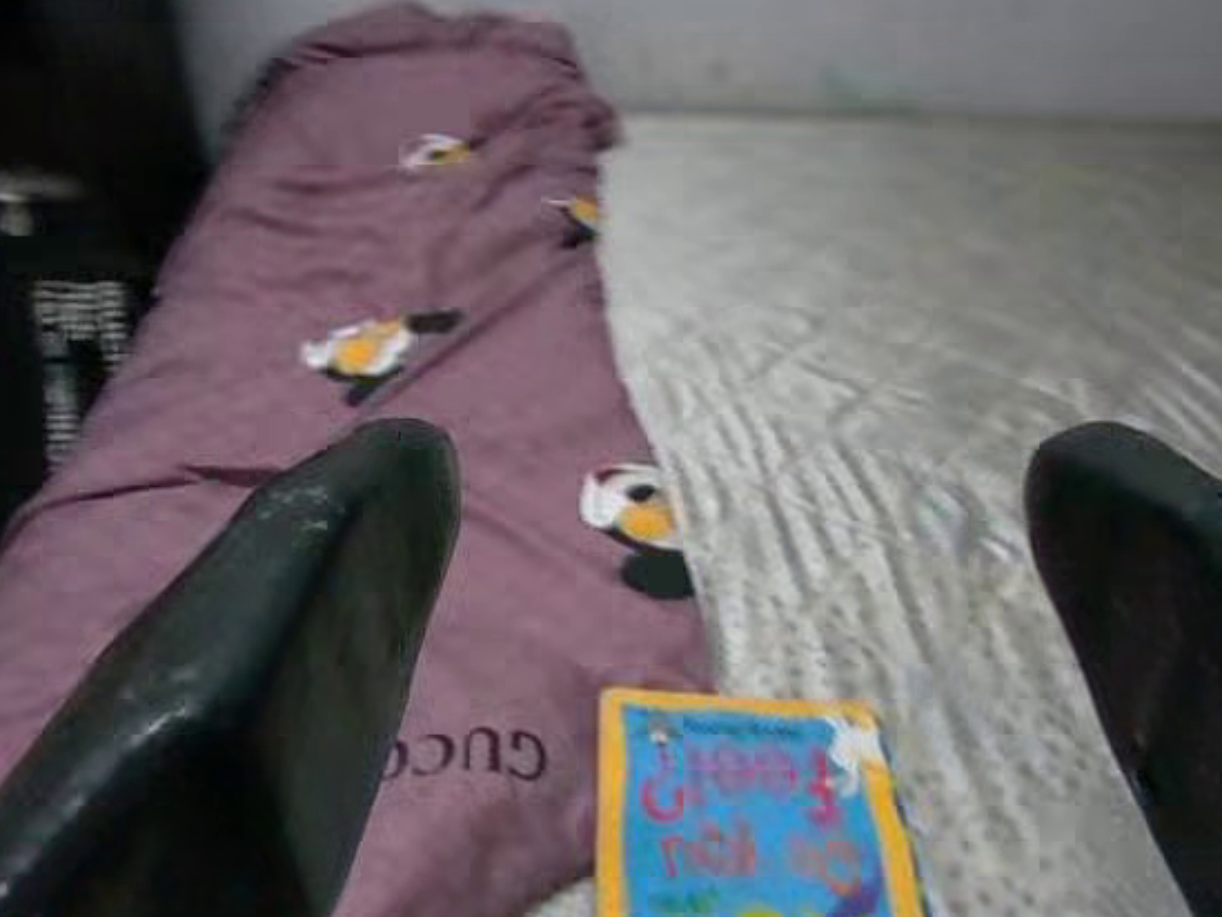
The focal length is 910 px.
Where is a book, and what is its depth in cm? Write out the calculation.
Location: (749, 826)
Edge pixels: (597, 817), (902, 817)
Size in pixels = 902 − 597 = 305 px
Real size ≈ 16.1 cm
Depth = focal length × real size / size in pixels = 910 × 16.1 / 305 = 48.0 cm
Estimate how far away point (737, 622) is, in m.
0.588
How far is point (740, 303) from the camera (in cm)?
93.6
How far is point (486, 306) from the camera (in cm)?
83.4
